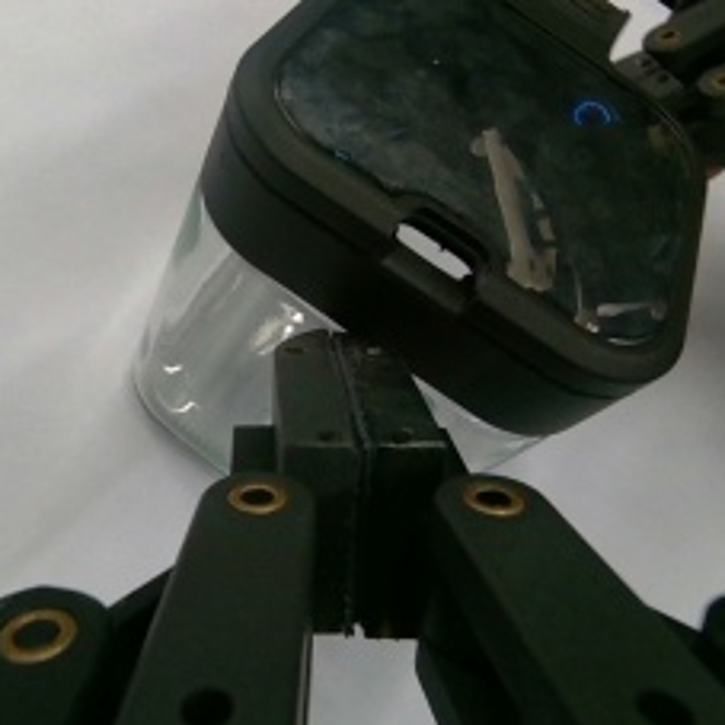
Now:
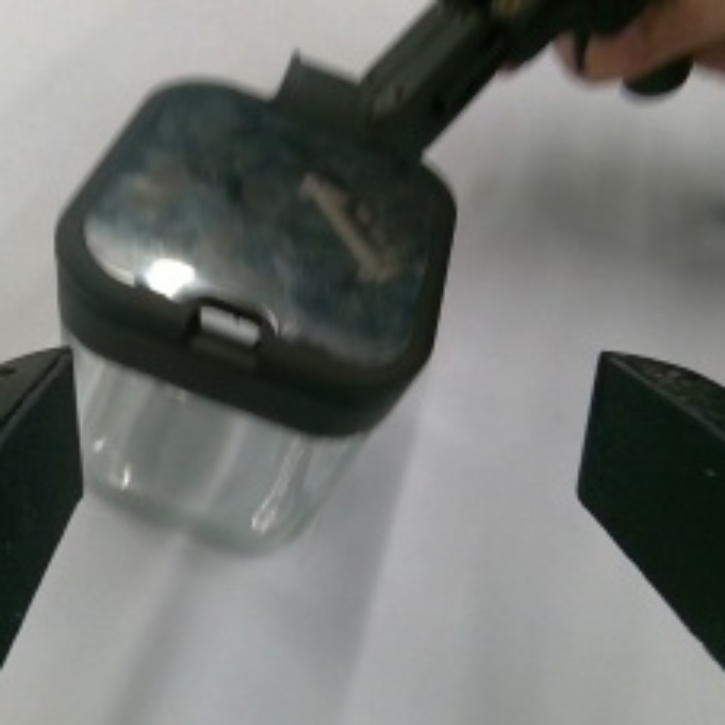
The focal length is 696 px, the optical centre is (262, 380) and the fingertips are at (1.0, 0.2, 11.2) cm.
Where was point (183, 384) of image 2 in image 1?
[331, 315]
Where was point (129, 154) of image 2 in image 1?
[337, 10]
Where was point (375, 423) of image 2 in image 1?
[561, 429]
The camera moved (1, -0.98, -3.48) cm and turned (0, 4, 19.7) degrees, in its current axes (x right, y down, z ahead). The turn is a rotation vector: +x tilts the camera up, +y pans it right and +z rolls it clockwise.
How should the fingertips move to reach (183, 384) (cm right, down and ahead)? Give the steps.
In image 1: (331, 315)
Lens distortion: small
Corrected for the turn = (331, 315) rotated by (0, -4, -19.7) degrees = (257, 304)
Shift in y = 304 - 384 = -80 px
Pixels from centre = 304 - 380 = -76 px
Depth = (focal length * move down - pixels from centre * move ahead) / shift = (696 * (-0.98) - (-76) * (-3.48)) / (-80) = (-682.08 - 264.48) / (-80) = -946.56 / (-80) = 11.8 cm
Right of the camera = (x - centre x) * depth / focal length = (183 - 262) * 11.8 / 696 = -1.3 cm
Down from the camera = (y - centre y) * depth / focal length = (384 - 380) * 11.8 / 696 = 0.1 cm
From the fingertips = (right, down, depth) - fingertips = (-1.3, 0.1, 11.8) - (1.0, 0.2, 11.2) = (-2.3, -0.1, 0.6) cm
Between the fingers? maybe
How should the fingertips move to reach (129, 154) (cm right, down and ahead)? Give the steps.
In image 1: (337, 10)
Lens distortion: small
Corrected for the turn = (337, 10) rotated by (0, -4, -19.7) degrees = (160, 14)
Shift in y = 14 - 154 = -140 px
Pixels from centre = 14 - 380 = -366 px
Depth = (focal length * move down - pixels from centre * move ahead) / shift = (696 * (-0.98) - (-366) * (-3.48)) / (-140) = (-682.08 - 1273.68) / (-140) = -1955.76 / (-140) = 14.0 cm
Right of the camera = (x - centre x) * depth / focal length = (129 - 262) * 14.0 / 696 = -2.7 cm
Down from the camera = (y - centre y) * depth / focal length = (154 - 380) * 14.0 / 696 = -4.5 cm
From the fingertips = (right, down, depth) - fingertips = (-2.7, -4.5, 14.0) - (1.0, 0.2, 11.2) = (-3.7, -4.7, 2.8) cm
Between the fingers? no
